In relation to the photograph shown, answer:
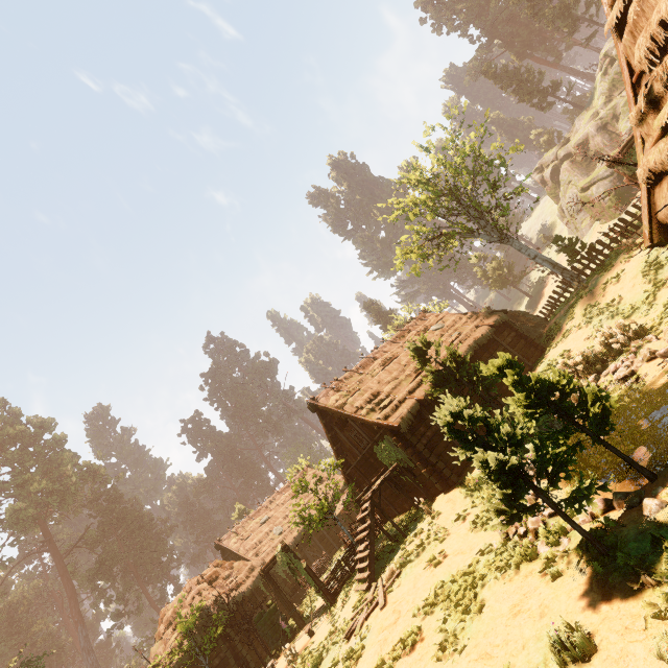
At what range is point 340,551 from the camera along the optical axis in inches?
1048

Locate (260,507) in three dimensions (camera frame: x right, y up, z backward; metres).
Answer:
(-7.26, -17.14, -32.94)

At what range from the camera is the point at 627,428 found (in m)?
9.84

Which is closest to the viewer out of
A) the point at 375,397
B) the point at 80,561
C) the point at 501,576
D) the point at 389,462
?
the point at 501,576

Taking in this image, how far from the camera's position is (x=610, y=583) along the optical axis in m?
5.34

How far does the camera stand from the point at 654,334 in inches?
480

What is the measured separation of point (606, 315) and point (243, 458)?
67.7 meters

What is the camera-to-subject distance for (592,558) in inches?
230

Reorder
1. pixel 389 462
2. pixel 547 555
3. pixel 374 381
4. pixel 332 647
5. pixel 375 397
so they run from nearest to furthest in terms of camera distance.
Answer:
pixel 547 555
pixel 332 647
pixel 389 462
pixel 375 397
pixel 374 381

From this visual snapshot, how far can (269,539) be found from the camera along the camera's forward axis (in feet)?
93.9

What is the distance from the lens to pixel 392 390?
1784 cm

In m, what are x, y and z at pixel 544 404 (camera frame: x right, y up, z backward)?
(4.76, -1.60, -7.57)

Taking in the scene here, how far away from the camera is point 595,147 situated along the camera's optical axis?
4250 centimetres

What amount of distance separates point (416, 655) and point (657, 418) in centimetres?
888

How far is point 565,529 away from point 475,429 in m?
7.88

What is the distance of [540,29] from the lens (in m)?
59.1

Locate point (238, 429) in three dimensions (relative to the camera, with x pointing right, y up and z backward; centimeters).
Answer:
(-2214, -2214, -7744)

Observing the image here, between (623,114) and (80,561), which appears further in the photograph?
(80,561)

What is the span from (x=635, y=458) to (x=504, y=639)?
5662 mm

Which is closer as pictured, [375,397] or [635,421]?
[635,421]

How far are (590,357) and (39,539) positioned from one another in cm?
8849

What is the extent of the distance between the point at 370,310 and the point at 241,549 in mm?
44216

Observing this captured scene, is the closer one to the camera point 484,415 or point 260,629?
point 484,415
